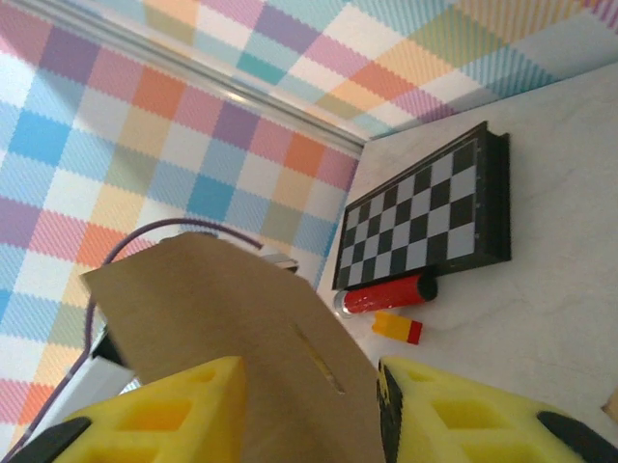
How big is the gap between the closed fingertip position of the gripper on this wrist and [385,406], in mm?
19

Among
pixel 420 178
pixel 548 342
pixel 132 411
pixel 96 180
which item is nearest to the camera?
pixel 132 411

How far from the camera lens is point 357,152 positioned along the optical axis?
952mm

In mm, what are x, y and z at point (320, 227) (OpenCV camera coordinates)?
(39, -14, 949)

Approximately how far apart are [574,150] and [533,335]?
202 millimetres

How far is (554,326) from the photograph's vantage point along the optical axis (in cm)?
36.4

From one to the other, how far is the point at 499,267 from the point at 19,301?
0.87 metres

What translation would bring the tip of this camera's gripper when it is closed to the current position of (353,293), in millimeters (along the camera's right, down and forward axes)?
(83, 70, 561)

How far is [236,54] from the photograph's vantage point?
27.68 inches

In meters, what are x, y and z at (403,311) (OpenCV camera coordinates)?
(0.151, 0.120, 0.580)

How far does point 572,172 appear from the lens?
0.40 metres

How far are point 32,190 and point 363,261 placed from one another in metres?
0.66

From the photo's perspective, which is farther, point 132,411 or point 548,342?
point 548,342

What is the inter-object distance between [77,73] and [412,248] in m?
0.73

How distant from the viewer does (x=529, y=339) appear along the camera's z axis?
383mm

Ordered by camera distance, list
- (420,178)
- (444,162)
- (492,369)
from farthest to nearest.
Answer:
(420,178) > (444,162) > (492,369)

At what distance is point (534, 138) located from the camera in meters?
0.46

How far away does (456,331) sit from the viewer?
47.3cm

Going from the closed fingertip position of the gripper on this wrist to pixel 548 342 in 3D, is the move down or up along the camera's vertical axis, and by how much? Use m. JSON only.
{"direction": "down", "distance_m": 0.072}

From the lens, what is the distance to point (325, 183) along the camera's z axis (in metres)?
0.94

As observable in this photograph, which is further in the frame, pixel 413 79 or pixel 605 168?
pixel 413 79

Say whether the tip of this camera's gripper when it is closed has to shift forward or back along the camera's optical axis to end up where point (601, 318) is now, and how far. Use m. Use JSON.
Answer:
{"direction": "forward", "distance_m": 0.237}

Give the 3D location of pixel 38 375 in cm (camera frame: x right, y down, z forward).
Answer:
(-55.0, 29.5, 77.6)

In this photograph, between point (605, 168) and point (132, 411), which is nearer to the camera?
point (132, 411)

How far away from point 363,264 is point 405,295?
0.420ft

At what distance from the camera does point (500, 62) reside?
0.47 meters

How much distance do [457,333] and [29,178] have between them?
0.82 metres
